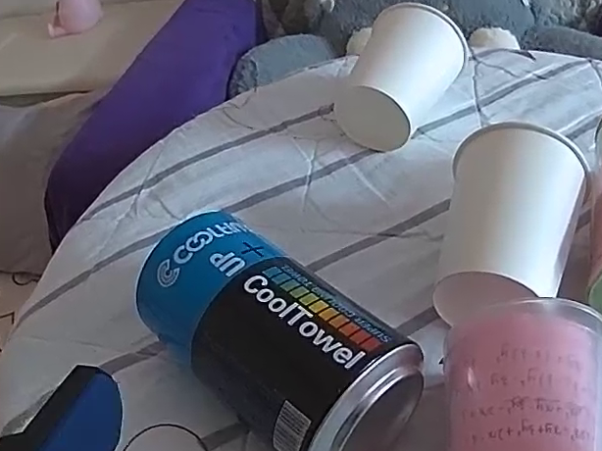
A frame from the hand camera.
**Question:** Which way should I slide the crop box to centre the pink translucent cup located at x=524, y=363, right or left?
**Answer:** right

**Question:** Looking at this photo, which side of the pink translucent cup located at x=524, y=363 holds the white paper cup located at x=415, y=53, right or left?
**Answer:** left

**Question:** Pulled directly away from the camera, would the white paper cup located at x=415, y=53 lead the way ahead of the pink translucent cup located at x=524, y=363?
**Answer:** yes

